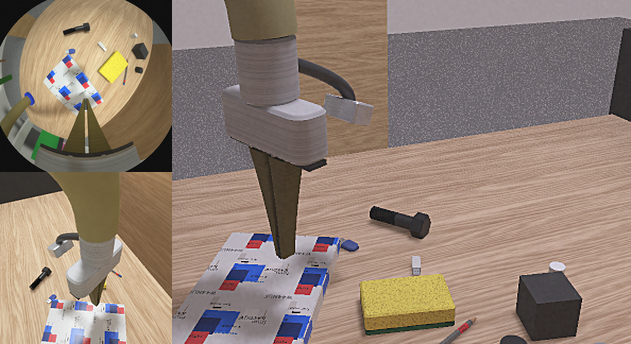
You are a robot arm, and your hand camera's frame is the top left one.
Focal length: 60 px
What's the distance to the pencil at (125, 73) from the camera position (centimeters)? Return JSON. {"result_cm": 19.3}
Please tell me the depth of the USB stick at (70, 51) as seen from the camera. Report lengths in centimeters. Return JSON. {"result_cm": 16.5}
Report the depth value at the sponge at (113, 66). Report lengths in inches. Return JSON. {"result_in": 6.5}
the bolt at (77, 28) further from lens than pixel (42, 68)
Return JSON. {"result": false}
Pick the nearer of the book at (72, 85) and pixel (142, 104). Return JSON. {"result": "book at (72, 85)"}
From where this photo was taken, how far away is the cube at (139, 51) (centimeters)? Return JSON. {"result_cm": 12.3}
